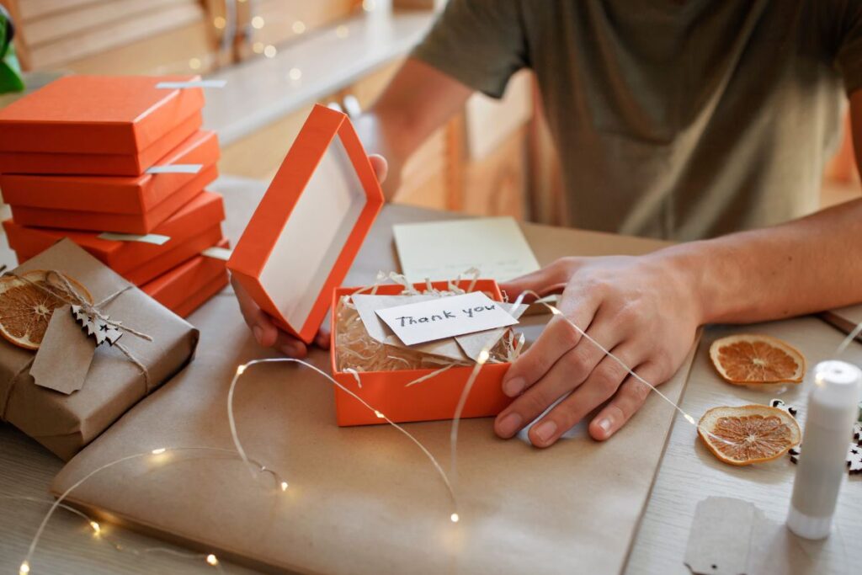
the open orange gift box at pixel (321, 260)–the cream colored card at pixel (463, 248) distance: 6.6 inches
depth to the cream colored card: 37.8 inches
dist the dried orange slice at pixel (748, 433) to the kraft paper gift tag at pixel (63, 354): 17.0 inches
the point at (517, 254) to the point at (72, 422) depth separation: 8.8 inches
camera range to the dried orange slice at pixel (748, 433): 28.9 inches
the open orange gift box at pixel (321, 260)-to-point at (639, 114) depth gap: 11.8 inches
